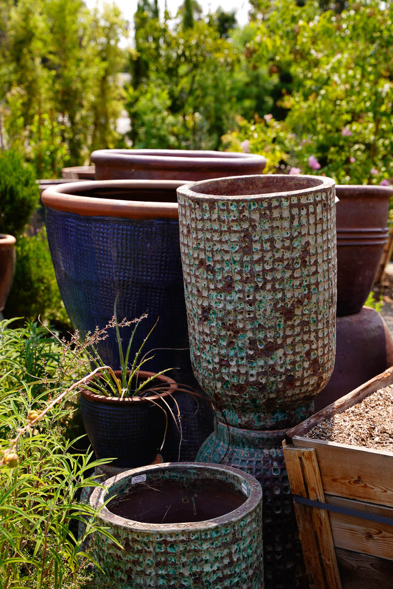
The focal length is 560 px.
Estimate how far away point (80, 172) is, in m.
4.83
